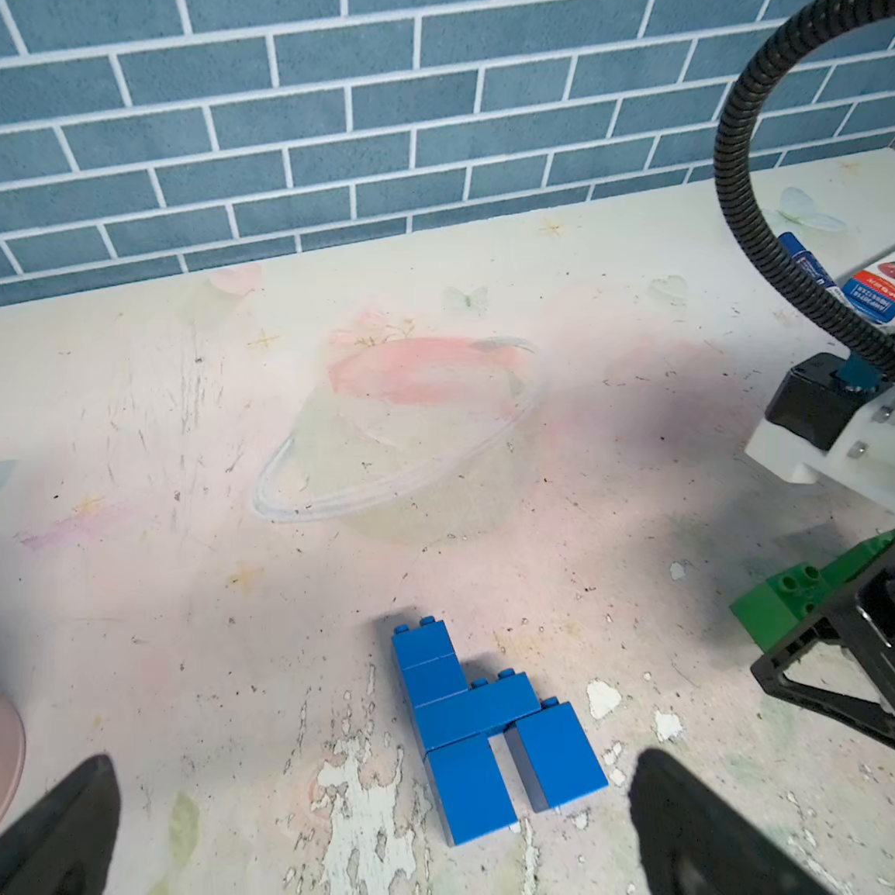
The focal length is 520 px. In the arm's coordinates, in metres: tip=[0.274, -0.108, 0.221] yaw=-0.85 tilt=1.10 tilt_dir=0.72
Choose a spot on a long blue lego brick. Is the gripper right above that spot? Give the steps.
Long blue lego brick: at (558, 767)
Where the gripper would land: (376, 832)
Offset right in the picture ≈ 0.090 m
Offset up in the picture ≈ 0.024 m
Picture right, in the arm's axes = (cos(yaw), sin(yaw)) = (cos(-0.85), sin(-0.85)) = (0.660, -0.751)
Picture up, in the arm's axes = (-sin(yaw), cos(yaw)) = (0.751, 0.660)
Move = offset right × picture right + offset up × picture up = 0.090 × (0.660, -0.751) + 0.024 × (0.751, 0.660) = (0.077, -0.052) m
Target = tip + move = (0.274, -0.108) + (0.077, -0.052) = (0.351, -0.160) m
Length of the move = √(0.077² + (-0.052)²) = 0.093 m
Lined up (within 0.02 m)? 0.093 ≥ 0.02, so no
